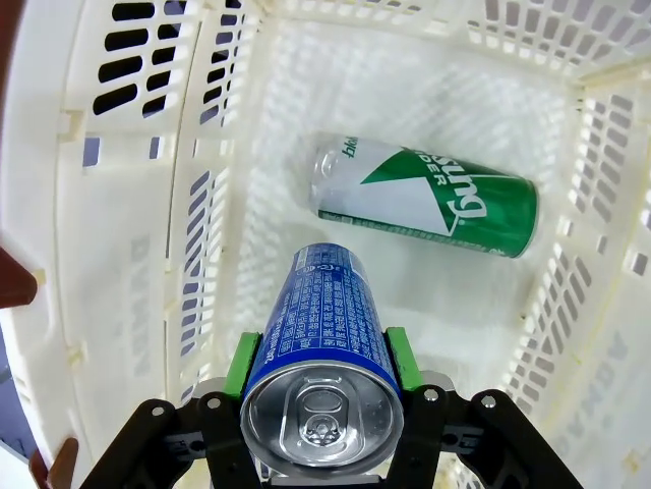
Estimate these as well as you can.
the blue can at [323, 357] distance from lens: 0.105 meters.
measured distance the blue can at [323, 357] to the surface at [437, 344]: 0.194 meters.
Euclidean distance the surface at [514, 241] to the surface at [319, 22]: 0.191 meters.
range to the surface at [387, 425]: 0.108 meters.
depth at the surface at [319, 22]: 0.220 meters.
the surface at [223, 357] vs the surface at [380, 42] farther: The surface at [223, 357].
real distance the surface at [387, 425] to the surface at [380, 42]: 0.227 meters.
